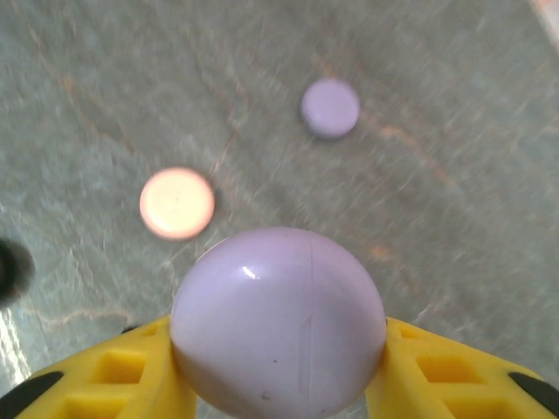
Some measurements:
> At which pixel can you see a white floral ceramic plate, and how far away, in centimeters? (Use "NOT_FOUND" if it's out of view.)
NOT_FOUND
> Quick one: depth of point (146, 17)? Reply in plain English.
27.4 cm.
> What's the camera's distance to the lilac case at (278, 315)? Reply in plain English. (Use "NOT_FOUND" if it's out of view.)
It's roughly 6.9 cm from the lens.
